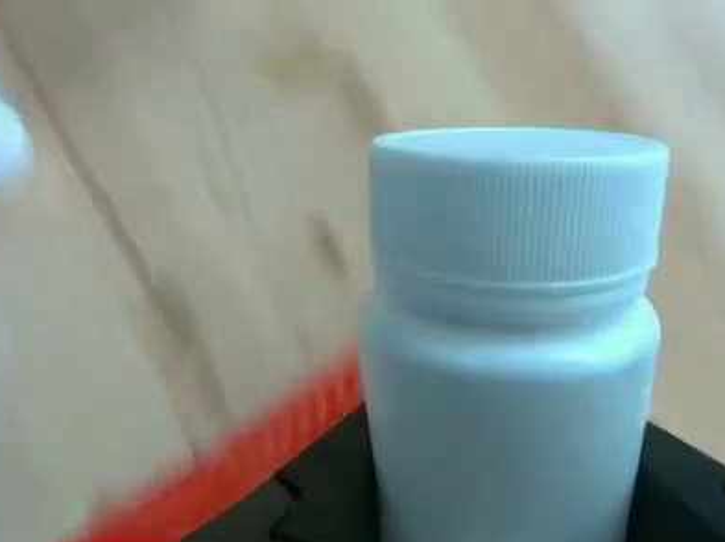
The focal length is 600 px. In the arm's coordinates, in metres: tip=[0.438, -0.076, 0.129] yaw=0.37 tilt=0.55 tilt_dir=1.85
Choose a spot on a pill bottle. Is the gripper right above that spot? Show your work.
Pill bottle: at (513, 369)
Going straight down, the gripper lands at: (502, 428)
Offset right in the picture ≈ -0.006 m
Offset up in the picture ≈ 0.004 m
Picture right, in the arm's axes = (cos(yaw), sin(yaw)) = (cos(0.37), sin(0.37)) = (0.932, 0.362)
Picture up, in the arm's axes = (-sin(yaw), cos(yaw)) = (-0.362, 0.932)
Move = offset right × picture right + offset up × picture up = -0.006 × (0.932, 0.362) + 0.004 × (-0.362, 0.932) = (-0.007, 0.002) m
Target = tip + move = (0.438, -0.076) + (-0.007, 0.002) = (0.431, -0.074) m
Length of the move = √((-0.007)² + 0.002²) = 0.007 m
Lined up (within 0.02 m)? 0.007 < 0.02, so yes
